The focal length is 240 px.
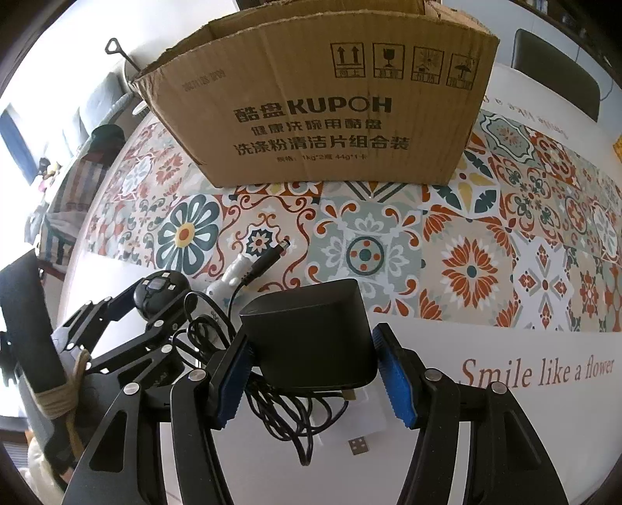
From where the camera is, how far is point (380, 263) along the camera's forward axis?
0.597ft

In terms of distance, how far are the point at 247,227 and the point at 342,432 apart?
7.36 inches

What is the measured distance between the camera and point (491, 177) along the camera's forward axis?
0.19 metres

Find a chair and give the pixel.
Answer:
[552,80]

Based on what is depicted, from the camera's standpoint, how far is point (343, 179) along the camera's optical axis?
20.3 cm

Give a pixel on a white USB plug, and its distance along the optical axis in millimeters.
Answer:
(357, 446), 130 millimeters

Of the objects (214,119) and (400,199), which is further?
(400,199)

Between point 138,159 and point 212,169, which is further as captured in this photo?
point 138,159

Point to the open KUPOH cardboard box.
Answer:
[327,116]

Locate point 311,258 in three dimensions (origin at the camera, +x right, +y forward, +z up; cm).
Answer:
(-0.3, 19.3, 0.8)

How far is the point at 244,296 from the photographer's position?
193 millimetres

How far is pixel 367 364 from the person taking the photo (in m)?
0.10

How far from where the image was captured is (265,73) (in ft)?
0.34

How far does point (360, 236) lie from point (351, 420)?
0.14 m

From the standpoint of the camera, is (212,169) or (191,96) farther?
(212,169)

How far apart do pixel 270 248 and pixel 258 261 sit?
0.01 m

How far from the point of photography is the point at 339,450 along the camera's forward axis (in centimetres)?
14.2

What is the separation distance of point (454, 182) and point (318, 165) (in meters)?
0.13

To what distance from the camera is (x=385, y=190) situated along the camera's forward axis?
0.20 meters

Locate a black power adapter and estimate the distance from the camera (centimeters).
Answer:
(311, 333), 9.5 centimeters

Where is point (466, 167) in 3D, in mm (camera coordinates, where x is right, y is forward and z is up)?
(156, 195, 103)

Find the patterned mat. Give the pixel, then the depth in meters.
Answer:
(467, 253), 0.171 meters
